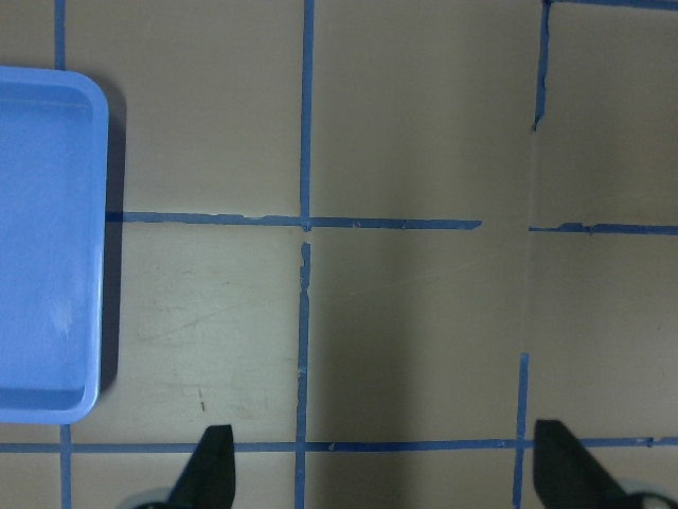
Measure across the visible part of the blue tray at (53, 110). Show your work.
Actual size ~ 33.1 cm
Edges: (54, 71), (54, 423)
Size in pixels = 423 - 71 = 352 px
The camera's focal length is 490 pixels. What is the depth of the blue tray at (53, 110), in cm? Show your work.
Distance from the camera = focal length * actual size / size in pixels = 490 * 33.1 / 352 = 46.1 cm
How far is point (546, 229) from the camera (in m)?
0.524
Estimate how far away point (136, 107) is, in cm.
48.1
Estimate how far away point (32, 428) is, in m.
0.497
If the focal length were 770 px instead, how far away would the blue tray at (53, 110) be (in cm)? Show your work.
Distance from the camera = focal length * actual size / size in pixels = 770 * 33.1 / 352 = 72.4 cm
